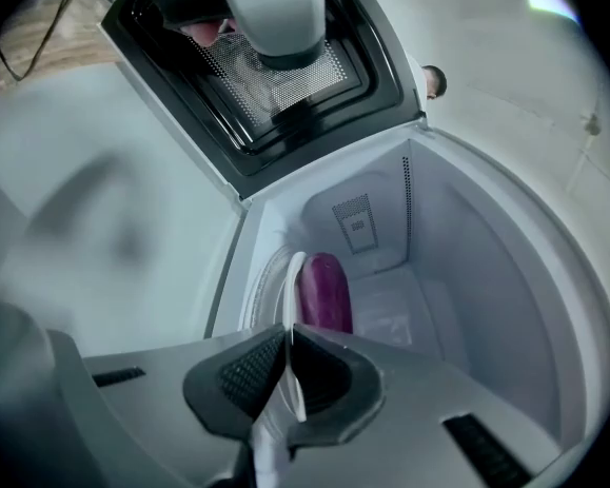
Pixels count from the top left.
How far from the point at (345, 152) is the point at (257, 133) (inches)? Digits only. 3.9
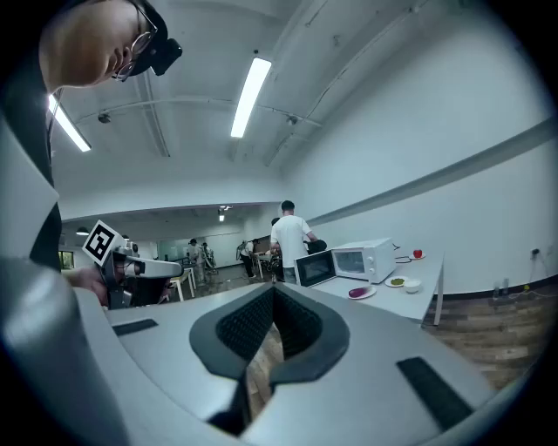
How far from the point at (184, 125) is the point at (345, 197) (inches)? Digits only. 125.2
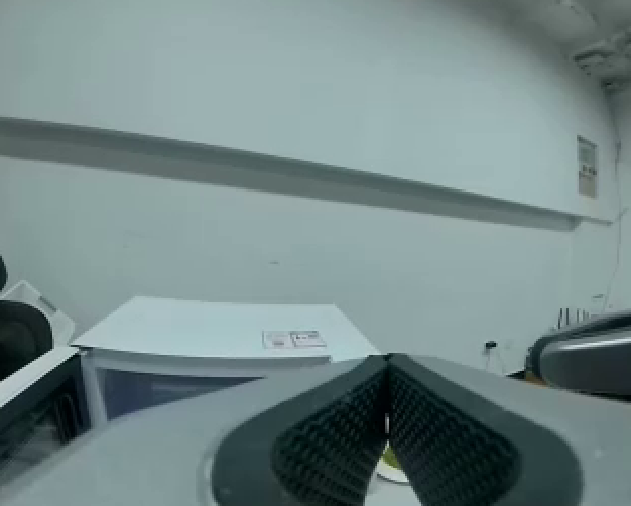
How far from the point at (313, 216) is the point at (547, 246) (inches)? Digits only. 80.5
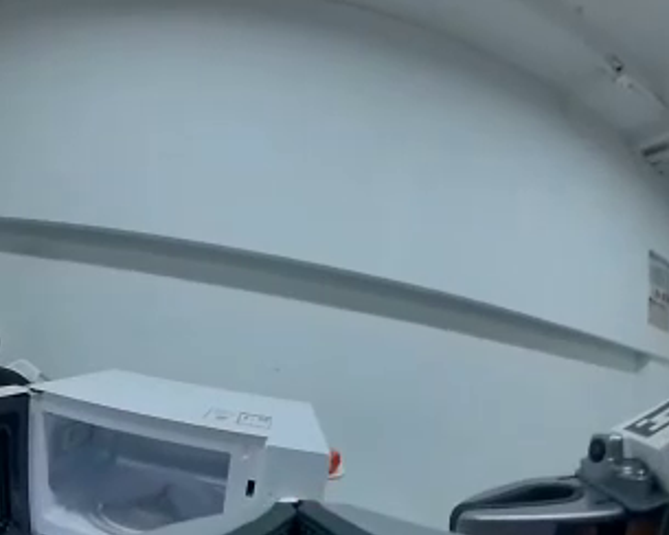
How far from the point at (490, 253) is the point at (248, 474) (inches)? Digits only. 66.6
